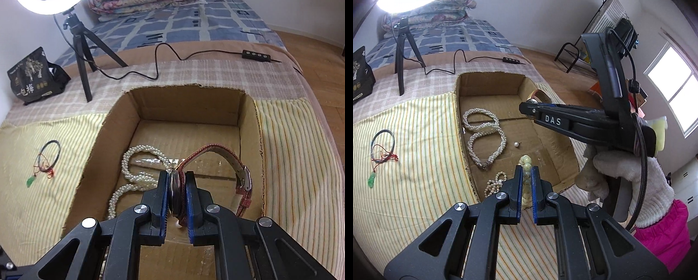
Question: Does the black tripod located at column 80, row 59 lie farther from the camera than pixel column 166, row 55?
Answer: No

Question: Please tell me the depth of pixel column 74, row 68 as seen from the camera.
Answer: 46.3 centimeters

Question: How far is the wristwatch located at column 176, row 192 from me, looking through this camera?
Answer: 10.0 centimeters

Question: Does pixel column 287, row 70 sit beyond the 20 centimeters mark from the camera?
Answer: Yes

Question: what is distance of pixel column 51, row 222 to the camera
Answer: 19.5 centimeters

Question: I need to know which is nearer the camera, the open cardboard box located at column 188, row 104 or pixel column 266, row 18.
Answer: The open cardboard box located at column 188, row 104

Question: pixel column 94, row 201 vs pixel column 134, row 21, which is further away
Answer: Pixel column 134, row 21

